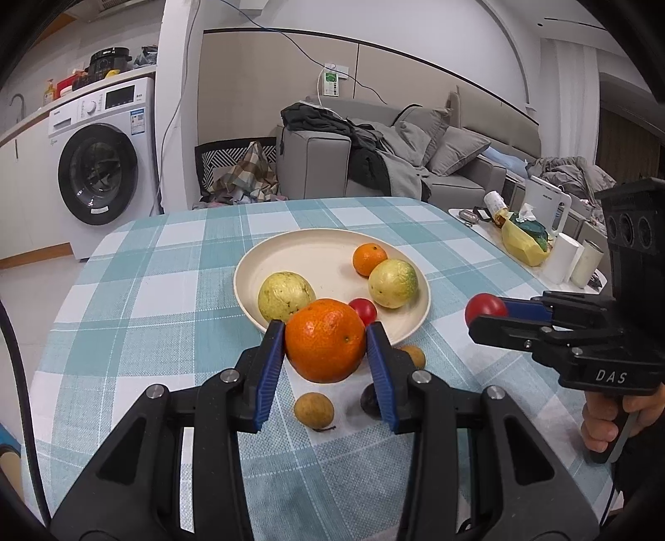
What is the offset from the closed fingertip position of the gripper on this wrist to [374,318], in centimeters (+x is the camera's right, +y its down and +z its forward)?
(4.3, 1.5, 8.1)

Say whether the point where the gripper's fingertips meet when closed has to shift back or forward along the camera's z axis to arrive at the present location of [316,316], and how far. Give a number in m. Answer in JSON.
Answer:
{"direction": "back", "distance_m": 0.020}

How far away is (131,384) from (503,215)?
0.91 meters

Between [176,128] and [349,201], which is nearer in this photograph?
[349,201]

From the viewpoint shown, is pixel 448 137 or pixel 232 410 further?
pixel 448 137

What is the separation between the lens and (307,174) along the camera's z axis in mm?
956

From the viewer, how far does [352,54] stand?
129.9cm

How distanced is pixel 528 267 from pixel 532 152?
2.86 meters

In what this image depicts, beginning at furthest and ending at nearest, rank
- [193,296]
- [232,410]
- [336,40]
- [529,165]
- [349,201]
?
1. [529,165]
2. [336,40]
3. [349,201]
4. [193,296]
5. [232,410]

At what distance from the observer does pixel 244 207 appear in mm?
450

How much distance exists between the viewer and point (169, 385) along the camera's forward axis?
0.15 metres

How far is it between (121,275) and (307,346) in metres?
0.29

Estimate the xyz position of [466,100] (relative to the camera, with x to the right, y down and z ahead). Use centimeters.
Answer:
(117.2, -132.6, 157.4)

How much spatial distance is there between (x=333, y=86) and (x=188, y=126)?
929 mm

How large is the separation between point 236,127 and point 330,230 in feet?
4.72

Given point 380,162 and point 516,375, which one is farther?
point 380,162

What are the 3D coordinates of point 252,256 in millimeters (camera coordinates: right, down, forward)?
(-80, -5, 274)

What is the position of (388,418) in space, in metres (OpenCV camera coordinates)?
(0.021, 0.053, 0.071)

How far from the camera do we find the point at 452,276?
1.040 ft

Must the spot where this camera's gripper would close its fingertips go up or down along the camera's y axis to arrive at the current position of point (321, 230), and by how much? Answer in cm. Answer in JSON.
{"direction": "up", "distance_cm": 7.4}

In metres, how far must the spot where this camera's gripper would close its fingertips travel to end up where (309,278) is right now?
0.15

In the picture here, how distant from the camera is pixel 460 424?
0.204ft

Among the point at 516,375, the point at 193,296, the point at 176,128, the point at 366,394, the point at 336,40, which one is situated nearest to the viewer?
the point at 366,394

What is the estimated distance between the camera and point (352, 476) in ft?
0.38

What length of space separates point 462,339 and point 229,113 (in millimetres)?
1651

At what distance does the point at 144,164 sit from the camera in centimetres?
85.0

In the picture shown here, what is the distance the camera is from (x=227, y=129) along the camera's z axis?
1376 mm
